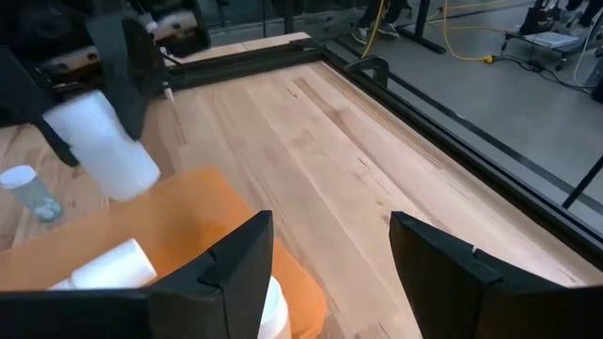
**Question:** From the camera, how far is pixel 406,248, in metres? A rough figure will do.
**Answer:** Estimated at 0.09 m.

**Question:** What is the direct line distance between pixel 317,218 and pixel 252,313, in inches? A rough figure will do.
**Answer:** Roughly 10 in in a straight line.

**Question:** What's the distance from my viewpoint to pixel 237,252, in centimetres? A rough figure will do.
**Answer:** The depth is 7 cm.

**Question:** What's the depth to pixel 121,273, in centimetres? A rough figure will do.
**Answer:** Depth: 24 cm.

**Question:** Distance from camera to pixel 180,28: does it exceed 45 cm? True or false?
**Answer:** false

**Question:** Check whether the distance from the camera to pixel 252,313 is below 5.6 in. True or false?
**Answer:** true

